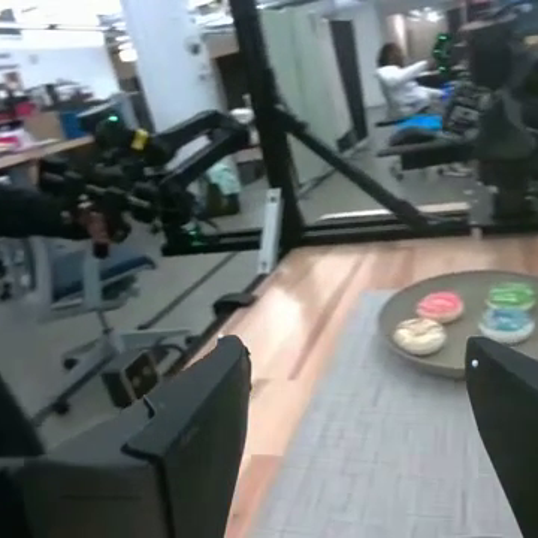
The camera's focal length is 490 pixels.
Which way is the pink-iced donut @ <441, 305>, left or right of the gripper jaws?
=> Right
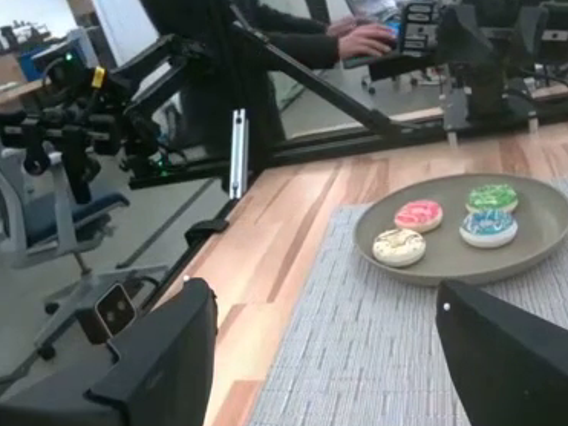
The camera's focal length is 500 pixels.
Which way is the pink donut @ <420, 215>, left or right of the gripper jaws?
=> Right
